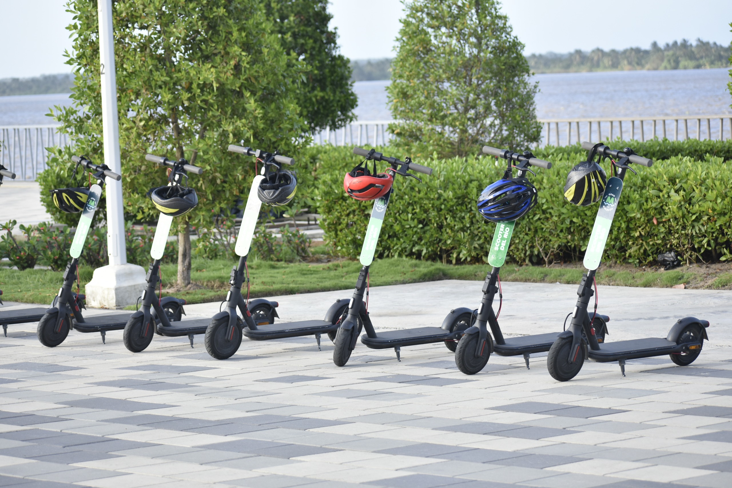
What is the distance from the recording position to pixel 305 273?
72.6 ft

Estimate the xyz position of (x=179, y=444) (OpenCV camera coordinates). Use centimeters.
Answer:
(-94, 101, 934)

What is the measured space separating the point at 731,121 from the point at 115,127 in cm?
2071

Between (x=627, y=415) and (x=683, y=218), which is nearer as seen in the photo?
(x=627, y=415)

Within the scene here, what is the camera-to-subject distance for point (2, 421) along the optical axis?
1044cm

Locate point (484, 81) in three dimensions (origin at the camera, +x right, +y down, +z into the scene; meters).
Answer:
(1.61, -2.19, 25.19)

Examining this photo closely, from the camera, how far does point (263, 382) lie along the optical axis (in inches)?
481

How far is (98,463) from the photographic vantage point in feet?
28.8

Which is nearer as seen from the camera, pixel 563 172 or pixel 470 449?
pixel 470 449

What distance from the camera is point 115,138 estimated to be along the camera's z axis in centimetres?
1827

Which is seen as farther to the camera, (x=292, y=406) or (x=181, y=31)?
(x=181, y=31)

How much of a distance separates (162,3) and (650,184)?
5.39 m

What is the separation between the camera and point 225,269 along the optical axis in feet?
74.2

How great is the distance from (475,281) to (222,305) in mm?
3818

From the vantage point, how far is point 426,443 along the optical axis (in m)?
9.20

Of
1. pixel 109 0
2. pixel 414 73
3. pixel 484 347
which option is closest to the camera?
pixel 484 347

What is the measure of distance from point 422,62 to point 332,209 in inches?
106

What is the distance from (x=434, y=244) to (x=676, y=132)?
1597 centimetres

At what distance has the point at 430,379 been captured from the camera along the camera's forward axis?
12.2 m

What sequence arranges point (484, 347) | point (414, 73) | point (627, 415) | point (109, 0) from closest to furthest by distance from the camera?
point (627, 415), point (484, 347), point (109, 0), point (414, 73)

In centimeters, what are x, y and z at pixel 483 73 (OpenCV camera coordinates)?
(158, -228, 2492)

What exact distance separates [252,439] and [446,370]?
11.6ft

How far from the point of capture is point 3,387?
12.2 metres
